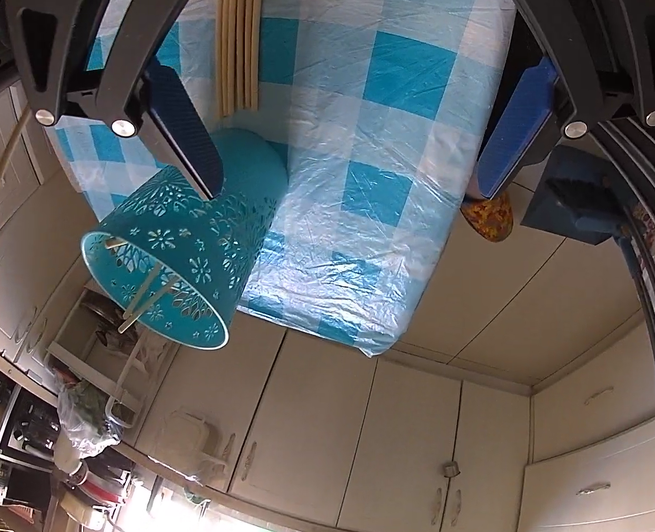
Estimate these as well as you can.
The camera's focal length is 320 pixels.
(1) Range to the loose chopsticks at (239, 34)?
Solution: 195 mm
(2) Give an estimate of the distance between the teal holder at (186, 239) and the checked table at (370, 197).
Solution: 166 mm
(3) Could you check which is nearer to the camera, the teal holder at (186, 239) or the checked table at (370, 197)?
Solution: the teal holder
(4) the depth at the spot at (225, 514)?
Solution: 1164 mm
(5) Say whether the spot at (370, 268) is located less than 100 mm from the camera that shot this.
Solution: no
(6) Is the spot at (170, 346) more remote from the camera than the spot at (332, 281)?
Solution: yes
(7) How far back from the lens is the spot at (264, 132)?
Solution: 264 mm
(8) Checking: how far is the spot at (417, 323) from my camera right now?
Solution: 1109 mm
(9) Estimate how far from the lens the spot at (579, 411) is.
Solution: 805 mm
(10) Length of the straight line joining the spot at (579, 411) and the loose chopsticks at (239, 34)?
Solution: 1327 mm
